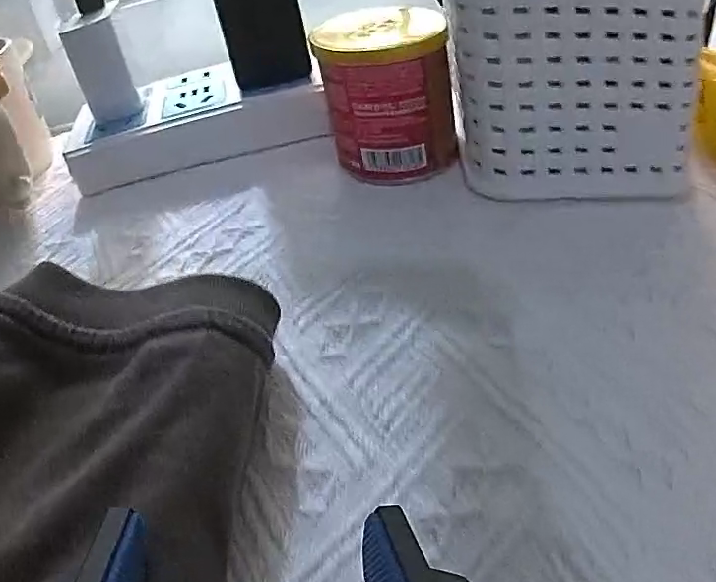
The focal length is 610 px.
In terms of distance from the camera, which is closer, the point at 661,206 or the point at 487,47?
the point at 487,47

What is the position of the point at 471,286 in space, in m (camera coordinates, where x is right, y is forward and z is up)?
(0.038, 0.202, 0.002)

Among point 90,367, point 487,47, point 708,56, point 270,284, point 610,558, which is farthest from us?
point 708,56

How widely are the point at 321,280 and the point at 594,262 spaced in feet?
0.318

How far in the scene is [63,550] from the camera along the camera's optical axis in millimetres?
120

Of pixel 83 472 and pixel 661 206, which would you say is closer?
pixel 83 472

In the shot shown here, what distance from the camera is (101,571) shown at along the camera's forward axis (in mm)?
85

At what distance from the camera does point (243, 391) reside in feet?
0.504

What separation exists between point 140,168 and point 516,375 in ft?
0.675

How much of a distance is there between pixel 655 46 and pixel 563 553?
6.49 inches

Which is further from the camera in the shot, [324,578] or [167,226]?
[167,226]

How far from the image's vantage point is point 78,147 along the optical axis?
0.893ft

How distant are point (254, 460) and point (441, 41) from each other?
6.54 inches

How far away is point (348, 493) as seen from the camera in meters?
0.151

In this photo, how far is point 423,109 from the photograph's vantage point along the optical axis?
9.16 inches

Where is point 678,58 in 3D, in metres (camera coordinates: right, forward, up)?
(0.116, 0.184, 0.084)

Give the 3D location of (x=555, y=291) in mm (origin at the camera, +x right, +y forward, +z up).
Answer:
(66, 195, 1)

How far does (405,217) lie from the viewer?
0.770 ft

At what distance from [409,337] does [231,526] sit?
0.081 meters

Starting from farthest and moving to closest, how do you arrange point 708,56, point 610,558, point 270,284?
1. point 708,56
2. point 270,284
3. point 610,558

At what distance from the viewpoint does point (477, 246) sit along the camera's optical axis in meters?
0.216

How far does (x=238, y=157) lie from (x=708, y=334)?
220 mm

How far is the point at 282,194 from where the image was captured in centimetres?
25.8
